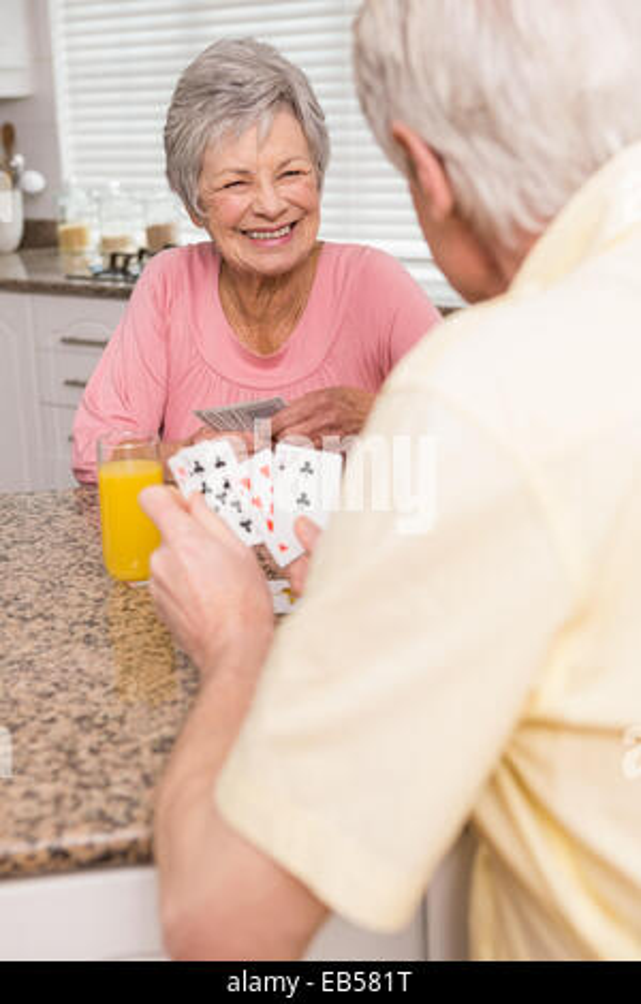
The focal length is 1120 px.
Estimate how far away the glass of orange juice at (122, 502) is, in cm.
128.5
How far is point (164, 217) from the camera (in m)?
3.990
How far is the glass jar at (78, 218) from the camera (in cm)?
430.1
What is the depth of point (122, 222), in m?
4.055
